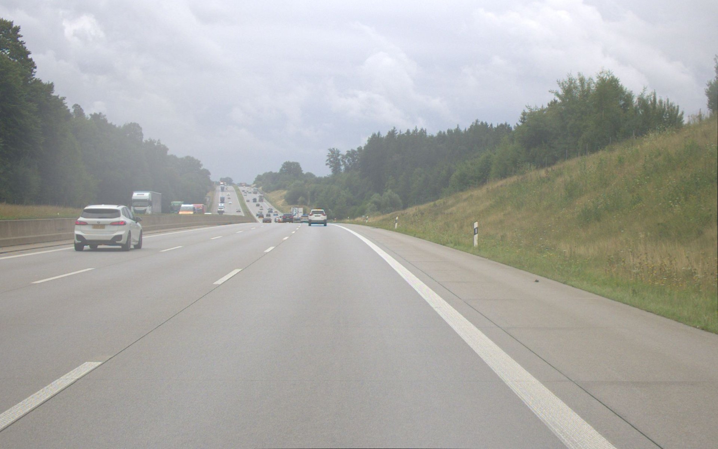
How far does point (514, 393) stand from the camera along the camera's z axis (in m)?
10.5

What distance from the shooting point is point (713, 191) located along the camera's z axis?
40.4m

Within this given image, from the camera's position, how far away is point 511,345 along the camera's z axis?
14.1 meters

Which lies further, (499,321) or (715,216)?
(715,216)

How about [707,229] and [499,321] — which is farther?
[707,229]

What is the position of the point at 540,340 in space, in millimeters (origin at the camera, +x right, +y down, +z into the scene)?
(2091, 1366, 14611)

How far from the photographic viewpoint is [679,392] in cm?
1059

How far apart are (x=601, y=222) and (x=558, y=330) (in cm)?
3582

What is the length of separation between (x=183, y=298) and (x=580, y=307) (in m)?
6.26

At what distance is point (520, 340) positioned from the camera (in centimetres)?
1449

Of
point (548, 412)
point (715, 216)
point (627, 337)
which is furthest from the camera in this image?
point (715, 216)

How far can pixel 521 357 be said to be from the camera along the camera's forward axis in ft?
42.9

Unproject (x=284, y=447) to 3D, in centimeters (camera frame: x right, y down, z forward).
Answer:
(-45, 141, 803)

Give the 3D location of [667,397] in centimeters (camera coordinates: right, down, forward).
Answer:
(247, 140, 1018)

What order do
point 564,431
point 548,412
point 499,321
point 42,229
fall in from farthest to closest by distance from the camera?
point 42,229
point 499,321
point 548,412
point 564,431

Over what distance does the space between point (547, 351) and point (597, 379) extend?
2144 millimetres

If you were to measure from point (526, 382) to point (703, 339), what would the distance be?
463 centimetres

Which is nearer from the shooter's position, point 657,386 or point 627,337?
point 657,386

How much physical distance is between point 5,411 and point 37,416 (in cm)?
36

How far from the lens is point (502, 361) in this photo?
12653 mm

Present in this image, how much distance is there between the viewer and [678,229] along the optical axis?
38390 mm

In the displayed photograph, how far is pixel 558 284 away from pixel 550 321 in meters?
7.94

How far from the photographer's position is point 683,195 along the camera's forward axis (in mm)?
44663
